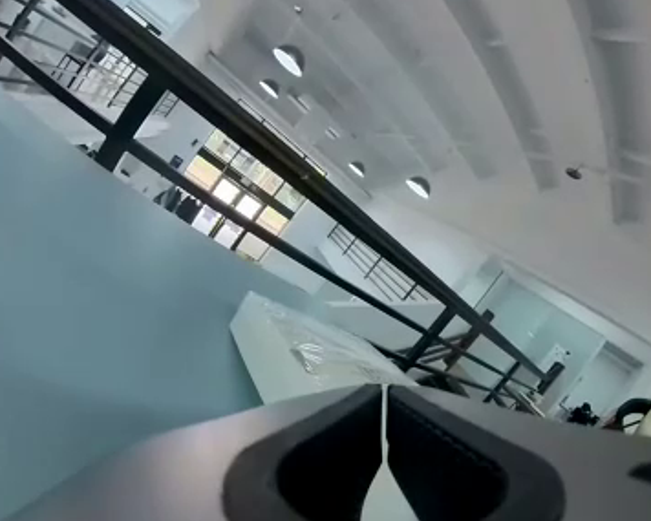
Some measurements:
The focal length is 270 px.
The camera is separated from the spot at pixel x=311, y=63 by 452.1cm.
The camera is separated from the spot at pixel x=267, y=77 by 530.2cm.
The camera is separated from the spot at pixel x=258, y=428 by 7.6cm.
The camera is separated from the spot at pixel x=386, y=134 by 528.5cm.
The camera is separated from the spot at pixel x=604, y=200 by 259.6cm.
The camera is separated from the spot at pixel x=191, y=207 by 681.9cm.
